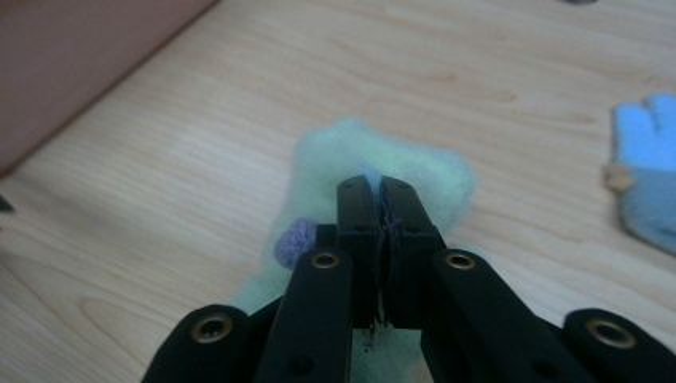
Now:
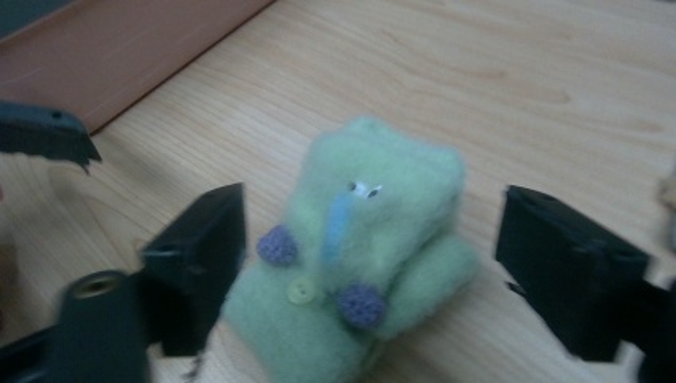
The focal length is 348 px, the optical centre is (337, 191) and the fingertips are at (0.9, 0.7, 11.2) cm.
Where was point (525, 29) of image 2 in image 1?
[463, 32]
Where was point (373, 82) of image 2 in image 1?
[329, 92]
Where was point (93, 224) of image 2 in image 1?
[21, 289]
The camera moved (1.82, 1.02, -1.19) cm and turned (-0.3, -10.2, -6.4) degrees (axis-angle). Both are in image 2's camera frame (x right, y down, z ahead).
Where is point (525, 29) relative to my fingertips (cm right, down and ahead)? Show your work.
Same point in image 1: (463, 32)
Lens distortion: small
With the camera's turn undone = (463, 32) rotated by (0.3, 10.2, 6.4) degrees = (559, 35)
Shift in x = 559 - 525 = 34 px
Pixels from centre = 559 - 337 = 222 px
Depth = (focal length * move right - pixels from centre * move ahead) / shift = (348 * 1.82 - 222 * (-1.19)) / 34 = (633.36 - (-264.18)) / 34 = 897.54 / 34 = 26.4 cm
Right of the camera ~ 14.4 cm
Down from the camera ~ -12.4 cm
From the fingertips = (right, down, depth) - fingertips = (14.4, -12.4, 26.4) - (0.9, 0.7, 11.2) = (13.5, -13.1, 15.2) cm
Between the fingers? no
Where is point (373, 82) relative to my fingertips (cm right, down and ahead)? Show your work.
Same point in image 1: (329, 92)
Lens distortion: small
With the camera's turn undone = (329, 92) rotated by (0.3, 10.2, 6.4) degrees = (403, 92)
Shift in x = 403 - 373 = 30 px
Pixels from centre = 403 - 337 = 66 px
Depth = (focal length * move right - pixels from centre * move ahead) / shift = (348 * 1.82 - 66 * (-1.19)) / 30 = (633.36 - (-78.54)) / 30 = 711.9 / 30 = 23.7 cm
Right of the camera = (x - centre x) * depth / focal length = (373 - 337) * 23.7 / 348 = 2.5 cm
Down from the camera = (y - centre y) * depth / focal length = (82 - 191) * 23.7 / 348 = -7.4 cm
From the fingertips = (right, down, depth) - fingertips = (2.5, -7.4, 23.7) - (0.9, 0.7, 11.2) = (1.6, -8.1, 12.5) cm
Between the fingers? no
